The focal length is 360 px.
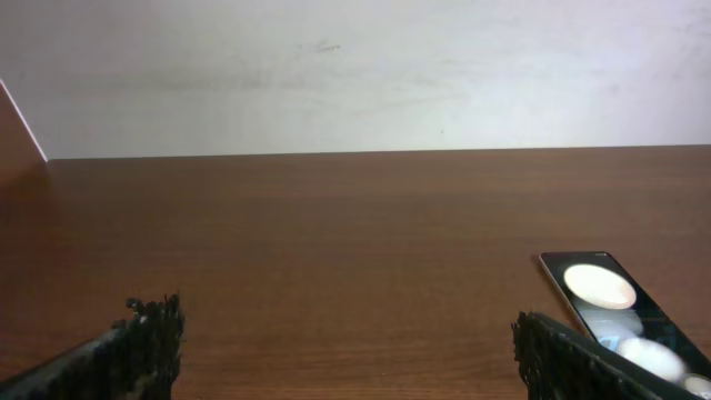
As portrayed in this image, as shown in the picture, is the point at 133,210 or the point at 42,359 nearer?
the point at 42,359

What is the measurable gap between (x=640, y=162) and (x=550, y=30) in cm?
24.7

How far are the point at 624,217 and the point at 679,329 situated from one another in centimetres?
17.8

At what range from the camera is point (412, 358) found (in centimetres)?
27.7

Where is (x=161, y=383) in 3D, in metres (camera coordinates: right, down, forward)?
(-0.048, 0.045, 0.088)

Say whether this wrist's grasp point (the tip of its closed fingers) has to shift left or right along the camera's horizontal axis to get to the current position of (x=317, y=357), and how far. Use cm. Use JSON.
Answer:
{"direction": "left", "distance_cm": 2.9}

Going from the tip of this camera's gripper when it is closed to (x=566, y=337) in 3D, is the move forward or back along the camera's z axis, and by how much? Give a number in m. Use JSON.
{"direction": "back", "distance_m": 0.018}

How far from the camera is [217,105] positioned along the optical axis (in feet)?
1.94

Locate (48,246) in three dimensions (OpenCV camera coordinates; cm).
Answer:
(-36.0, 5.3, 41.7)

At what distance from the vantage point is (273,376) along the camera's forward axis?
0.27m

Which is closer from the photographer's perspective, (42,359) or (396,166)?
(42,359)

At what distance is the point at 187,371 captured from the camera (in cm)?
27.2

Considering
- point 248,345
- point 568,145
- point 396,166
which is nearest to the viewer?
point 248,345

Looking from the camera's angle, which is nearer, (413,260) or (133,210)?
(413,260)

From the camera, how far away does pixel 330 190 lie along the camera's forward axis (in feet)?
1.67

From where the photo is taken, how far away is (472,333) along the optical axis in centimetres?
29.4

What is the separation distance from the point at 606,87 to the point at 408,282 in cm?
48.1

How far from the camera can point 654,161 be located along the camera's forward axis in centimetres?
55.4

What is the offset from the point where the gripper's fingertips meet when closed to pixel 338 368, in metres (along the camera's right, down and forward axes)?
(-0.012, 0.093, 0.176)

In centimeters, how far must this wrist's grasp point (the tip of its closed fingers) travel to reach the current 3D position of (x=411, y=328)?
22.3

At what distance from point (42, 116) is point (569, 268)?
0.81 metres

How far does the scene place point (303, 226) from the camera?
43.6 cm

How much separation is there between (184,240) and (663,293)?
0.49 m

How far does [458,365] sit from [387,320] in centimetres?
6.7

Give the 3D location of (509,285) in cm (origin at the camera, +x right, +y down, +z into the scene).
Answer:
(14.5, 8.0, 34.0)

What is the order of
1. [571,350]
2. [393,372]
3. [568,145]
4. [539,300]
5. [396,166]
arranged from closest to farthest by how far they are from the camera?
1. [571,350]
2. [393,372]
3. [539,300]
4. [396,166]
5. [568,145]

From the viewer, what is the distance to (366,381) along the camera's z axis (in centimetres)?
26.1
